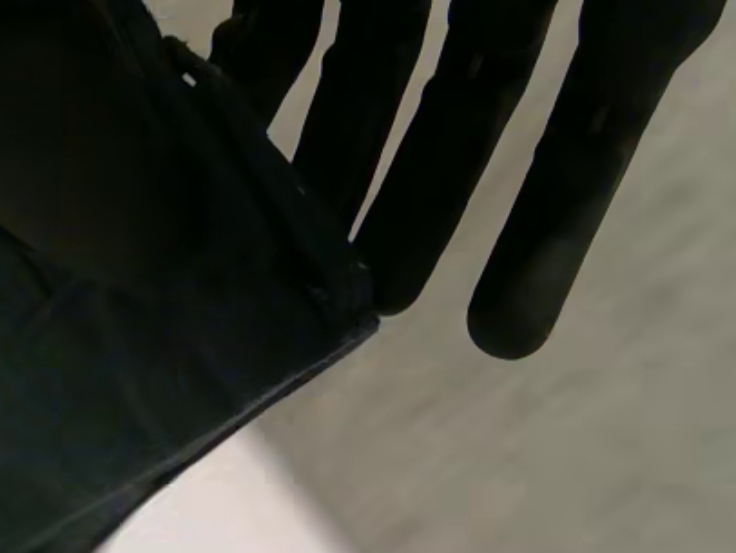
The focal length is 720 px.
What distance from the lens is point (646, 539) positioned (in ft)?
2.01

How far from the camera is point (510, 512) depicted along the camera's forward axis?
66.1 cm

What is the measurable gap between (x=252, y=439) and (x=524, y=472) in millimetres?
258

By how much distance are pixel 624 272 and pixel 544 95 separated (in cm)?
17.9

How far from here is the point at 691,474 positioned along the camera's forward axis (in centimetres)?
60.5

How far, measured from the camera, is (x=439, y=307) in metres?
0.72

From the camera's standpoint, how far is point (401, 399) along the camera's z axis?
0.72m

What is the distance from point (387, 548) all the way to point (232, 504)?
0.20 meters

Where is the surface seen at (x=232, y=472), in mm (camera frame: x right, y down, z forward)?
(-120, 174, 617)

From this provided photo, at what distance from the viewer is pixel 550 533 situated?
0.64m

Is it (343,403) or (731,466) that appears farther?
(343,403)

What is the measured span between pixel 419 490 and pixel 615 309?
249 millimetres

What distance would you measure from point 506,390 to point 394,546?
0.19 meters

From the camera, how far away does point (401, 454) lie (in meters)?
0.71

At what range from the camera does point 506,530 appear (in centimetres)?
65.9

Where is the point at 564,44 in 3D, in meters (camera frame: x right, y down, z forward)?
(0.176, -0.208, 0.686)

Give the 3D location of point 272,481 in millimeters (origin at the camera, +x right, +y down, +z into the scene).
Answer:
(-90, 194, 658)

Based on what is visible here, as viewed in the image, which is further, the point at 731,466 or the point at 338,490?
the point at 338,490

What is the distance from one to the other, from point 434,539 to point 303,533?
5.34 inches

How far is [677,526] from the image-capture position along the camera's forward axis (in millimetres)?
604
